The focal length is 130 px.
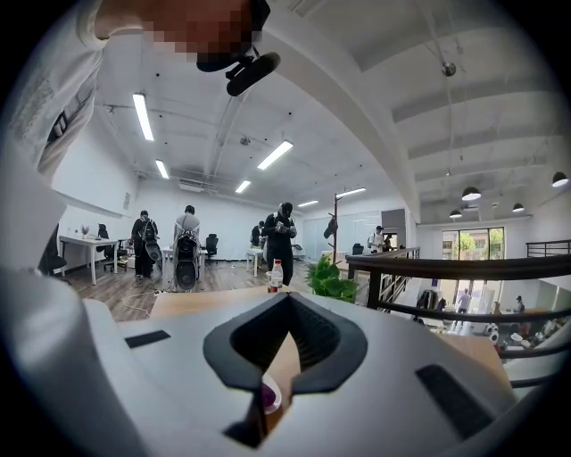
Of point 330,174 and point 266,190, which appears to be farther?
point 266,190

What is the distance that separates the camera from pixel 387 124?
6.373ft

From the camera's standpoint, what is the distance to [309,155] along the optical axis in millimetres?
3625

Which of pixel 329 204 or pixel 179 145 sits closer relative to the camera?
pixel 179 145

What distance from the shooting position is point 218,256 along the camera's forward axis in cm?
520.5

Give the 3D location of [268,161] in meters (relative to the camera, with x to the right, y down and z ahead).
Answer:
(-0.438, -1.432, 2.748)

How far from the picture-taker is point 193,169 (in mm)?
4153

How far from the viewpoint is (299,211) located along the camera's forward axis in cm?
660.5

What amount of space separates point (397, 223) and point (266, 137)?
15.384 feet

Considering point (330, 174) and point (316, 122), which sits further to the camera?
point (330, 174)

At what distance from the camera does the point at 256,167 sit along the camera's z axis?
438.9 cm

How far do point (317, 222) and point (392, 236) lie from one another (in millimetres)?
3153

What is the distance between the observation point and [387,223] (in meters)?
4.010

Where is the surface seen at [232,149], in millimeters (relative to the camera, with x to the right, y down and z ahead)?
(-1591, -2210, 3387)

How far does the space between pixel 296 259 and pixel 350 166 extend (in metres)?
4.629

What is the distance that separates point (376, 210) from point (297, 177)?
3.177 metres

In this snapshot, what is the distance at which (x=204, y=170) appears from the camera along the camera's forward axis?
13.842 ft
